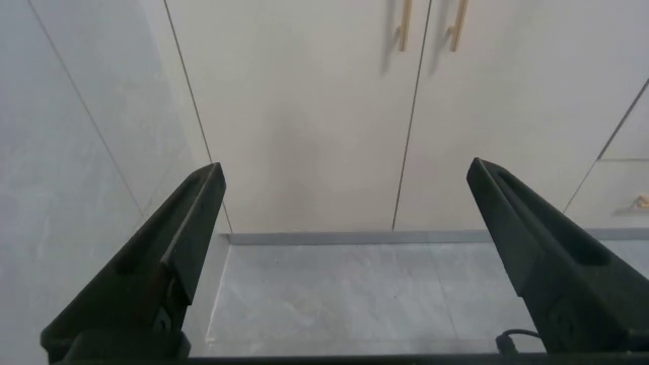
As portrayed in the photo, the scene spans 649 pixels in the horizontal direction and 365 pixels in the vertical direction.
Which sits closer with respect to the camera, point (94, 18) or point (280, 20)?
point (94, 18)

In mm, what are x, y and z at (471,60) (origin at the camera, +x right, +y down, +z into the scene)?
(228, -193, 506)

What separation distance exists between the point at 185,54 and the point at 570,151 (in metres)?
0.714

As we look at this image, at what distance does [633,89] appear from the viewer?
1.810 ft

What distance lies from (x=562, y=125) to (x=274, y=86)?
51.9 centimetres

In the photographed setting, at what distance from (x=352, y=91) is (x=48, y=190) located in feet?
1.358

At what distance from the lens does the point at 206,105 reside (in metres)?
0.548

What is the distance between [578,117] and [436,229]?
0.347 m

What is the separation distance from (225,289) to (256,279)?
0.239 ft

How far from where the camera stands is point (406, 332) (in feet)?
2.309

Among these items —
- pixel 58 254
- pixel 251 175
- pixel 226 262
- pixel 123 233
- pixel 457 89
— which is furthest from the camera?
pixel 226 262

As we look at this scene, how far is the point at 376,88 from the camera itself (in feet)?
1.744

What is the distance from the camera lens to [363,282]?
782 mm

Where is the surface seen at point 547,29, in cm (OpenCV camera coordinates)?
(33.1, -23.0, 48.1)

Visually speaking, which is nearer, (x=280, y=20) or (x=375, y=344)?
(x=280, y=20)

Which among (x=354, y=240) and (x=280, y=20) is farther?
(x=354, y=240)

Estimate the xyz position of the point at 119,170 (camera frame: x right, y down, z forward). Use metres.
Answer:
(-0.261, -0.019, 0.419)

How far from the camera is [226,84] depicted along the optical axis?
0.523 meters

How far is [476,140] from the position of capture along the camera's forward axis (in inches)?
23.84

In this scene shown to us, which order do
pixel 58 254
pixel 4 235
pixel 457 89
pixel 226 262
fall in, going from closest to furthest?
pixel 4 235 < pixel 58 254 < pixel 457 89 < pixel 226 262

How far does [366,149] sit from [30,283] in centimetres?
49.2

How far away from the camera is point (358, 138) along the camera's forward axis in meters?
0.592

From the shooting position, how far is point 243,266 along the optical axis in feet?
2.669
